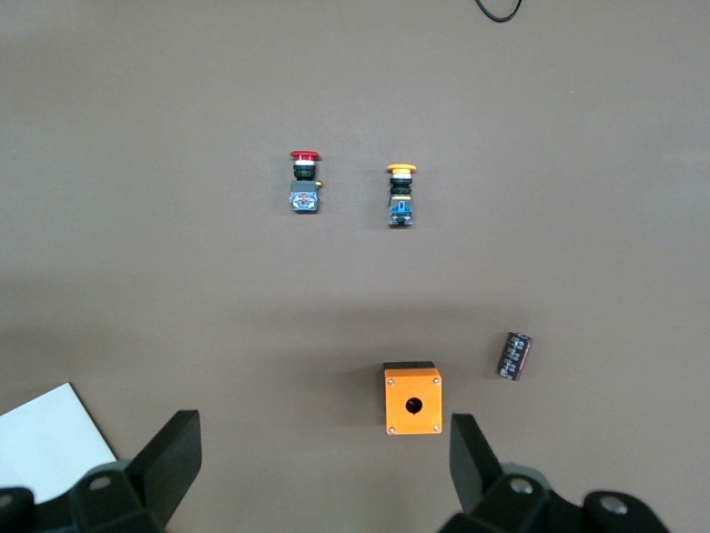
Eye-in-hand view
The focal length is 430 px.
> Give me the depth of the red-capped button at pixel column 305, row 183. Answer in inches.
~22.1 inches
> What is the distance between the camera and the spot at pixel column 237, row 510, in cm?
~64.1 centimetres
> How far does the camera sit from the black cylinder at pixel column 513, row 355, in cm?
~59.2 centimetres
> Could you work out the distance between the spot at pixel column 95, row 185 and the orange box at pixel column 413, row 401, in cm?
~52.5 centimetres
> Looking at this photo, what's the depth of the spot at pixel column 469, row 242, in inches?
~23.5 inches
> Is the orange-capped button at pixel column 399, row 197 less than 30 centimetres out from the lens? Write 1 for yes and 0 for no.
0
